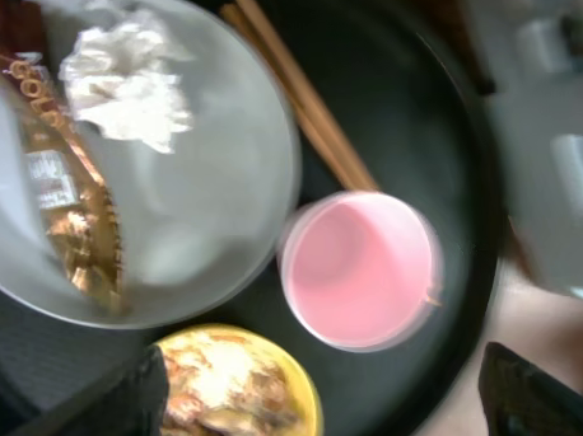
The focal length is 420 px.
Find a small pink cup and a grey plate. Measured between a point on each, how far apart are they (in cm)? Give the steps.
Small pink cup: pixel (360, 253), depth ≈ 26.5 cm
Grey plate: pixel (205, 198), depth ≈ 25.8 cm
Gap in the image plane ≈ 10.3 cm
Depth gap = 26.5 - 25.8 = 0.7 cm
Total distance = √(gap in the image plane² + depth gap²) = √(10.3² + 0.7²) = 10.3 cm
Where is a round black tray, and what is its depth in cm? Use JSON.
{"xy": [10, 360], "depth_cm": 23.5}
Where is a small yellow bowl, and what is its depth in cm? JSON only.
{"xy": [302, 430], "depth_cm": 25.7}
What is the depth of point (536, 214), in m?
0.30
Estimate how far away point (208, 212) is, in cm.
25.9
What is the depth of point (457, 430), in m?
0.33
